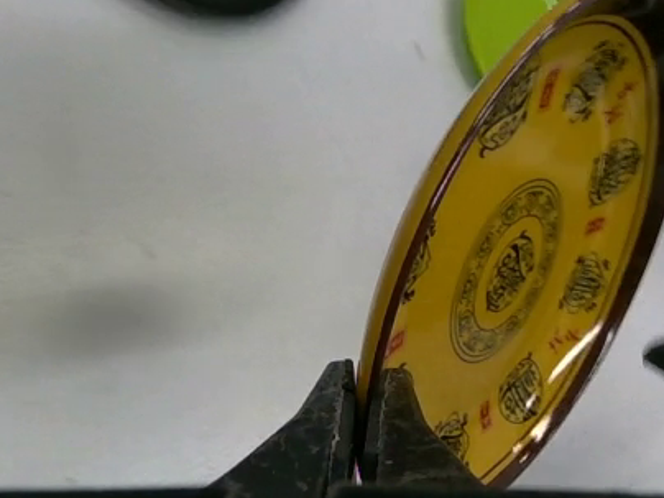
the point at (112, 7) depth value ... 14.6 in.
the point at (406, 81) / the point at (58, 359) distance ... 11.8 in.
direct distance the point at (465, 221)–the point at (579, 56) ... 2.1 in.
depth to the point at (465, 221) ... 6.6 in.
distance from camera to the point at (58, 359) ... 12.6 in.
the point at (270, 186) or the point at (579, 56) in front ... The point at (579, 56).
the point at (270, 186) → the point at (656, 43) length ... 10.1 in.
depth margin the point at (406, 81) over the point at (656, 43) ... 11.7 in.
